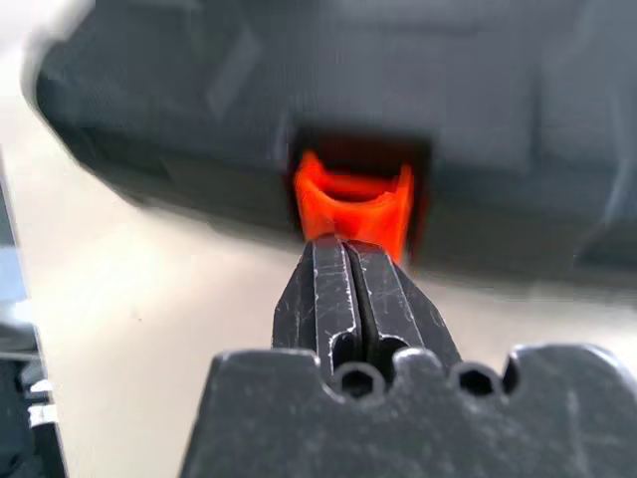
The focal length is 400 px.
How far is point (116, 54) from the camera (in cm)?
12.3
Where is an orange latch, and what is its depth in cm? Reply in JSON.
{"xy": [359, 208], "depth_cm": 8.9}
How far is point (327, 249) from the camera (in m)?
0.087
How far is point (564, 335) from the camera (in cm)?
12.1
